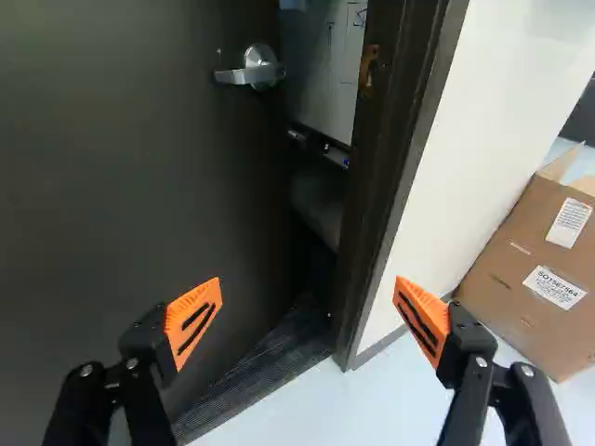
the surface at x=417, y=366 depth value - 35.9 in.
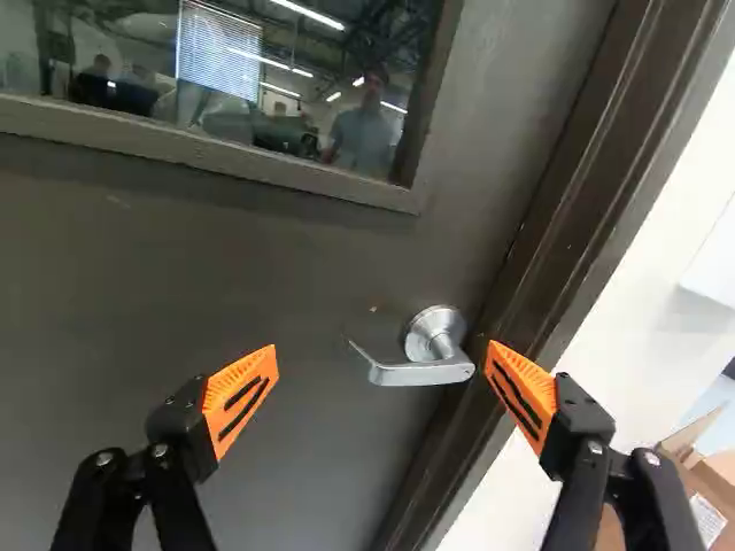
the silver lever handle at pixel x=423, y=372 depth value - 10.9 in.
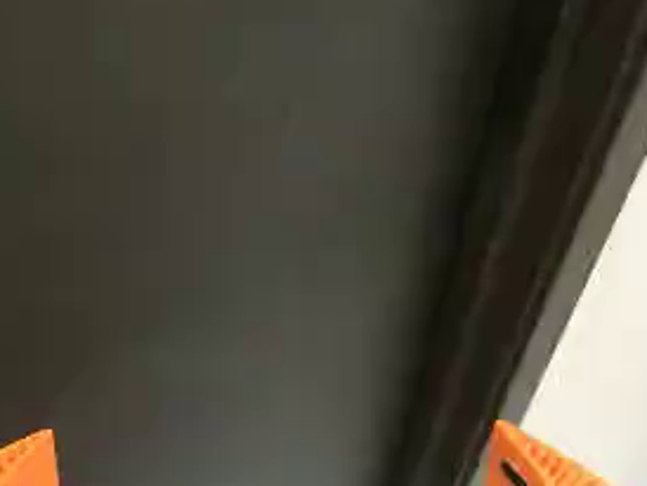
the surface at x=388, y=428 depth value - 23.4 in.
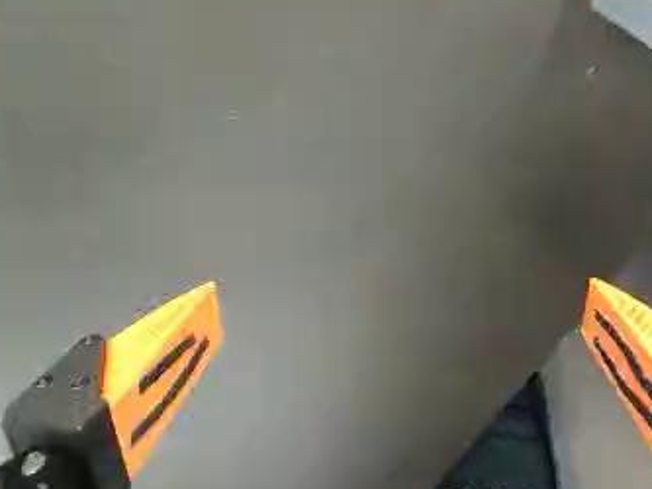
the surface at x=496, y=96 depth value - 9.7 in.
